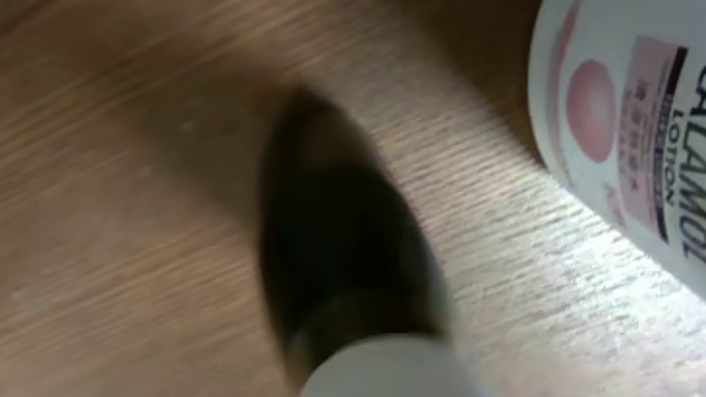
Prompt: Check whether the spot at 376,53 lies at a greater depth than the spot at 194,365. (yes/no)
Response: No

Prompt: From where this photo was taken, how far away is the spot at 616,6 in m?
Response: Approx. 0.132 metres

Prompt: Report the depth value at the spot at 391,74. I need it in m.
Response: Approx. 0.167 metres

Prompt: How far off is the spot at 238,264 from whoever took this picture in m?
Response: Approx. 0.182 metres

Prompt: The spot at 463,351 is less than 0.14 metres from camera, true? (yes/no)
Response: No

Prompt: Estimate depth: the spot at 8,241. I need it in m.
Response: Approx. 0.169 metres

